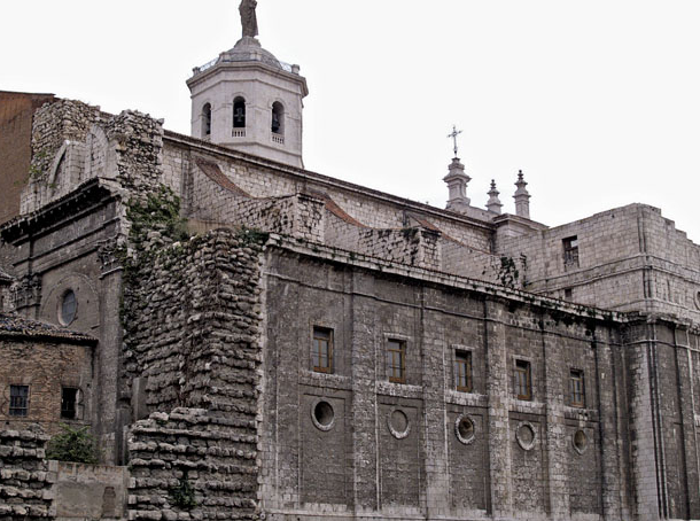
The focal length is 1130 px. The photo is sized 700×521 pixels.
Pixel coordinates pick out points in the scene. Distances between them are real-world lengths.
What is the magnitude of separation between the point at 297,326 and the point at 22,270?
11.1 metres

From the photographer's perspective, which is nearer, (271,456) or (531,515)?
(271,456)

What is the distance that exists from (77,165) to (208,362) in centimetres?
998

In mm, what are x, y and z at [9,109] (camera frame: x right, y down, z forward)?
(-12096, -5365, 40222)

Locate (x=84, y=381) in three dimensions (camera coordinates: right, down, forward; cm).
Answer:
(-774, 353, 3297)

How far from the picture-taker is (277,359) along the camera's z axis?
3112 centimetres

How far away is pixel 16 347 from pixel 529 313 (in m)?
17.6

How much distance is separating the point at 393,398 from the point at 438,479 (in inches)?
115

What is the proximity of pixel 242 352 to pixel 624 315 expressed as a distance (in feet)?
58.7

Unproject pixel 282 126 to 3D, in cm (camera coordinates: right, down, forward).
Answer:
(-291, -579, 4903)

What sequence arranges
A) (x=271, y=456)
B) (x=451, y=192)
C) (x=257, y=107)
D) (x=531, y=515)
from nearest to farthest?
1. (x=271, y=456)
2. (x=531, y=515)
3. (x=257, y=107)
4. (x=451, y=192)

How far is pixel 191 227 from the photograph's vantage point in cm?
3538

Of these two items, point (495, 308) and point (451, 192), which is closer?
point (495, 308)

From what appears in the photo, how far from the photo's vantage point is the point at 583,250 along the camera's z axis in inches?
1770

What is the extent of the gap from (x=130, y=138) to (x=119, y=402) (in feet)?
27.4

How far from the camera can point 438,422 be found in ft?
115

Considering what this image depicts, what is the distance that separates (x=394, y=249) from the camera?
124 feet

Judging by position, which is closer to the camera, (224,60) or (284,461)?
(284,461)

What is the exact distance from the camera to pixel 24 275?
123 feet

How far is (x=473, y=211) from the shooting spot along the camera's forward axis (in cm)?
6022

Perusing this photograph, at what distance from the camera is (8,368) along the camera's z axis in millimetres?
31311

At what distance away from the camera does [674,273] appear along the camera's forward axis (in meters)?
43.6

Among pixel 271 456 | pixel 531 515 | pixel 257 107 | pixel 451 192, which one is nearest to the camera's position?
pixel 271 456
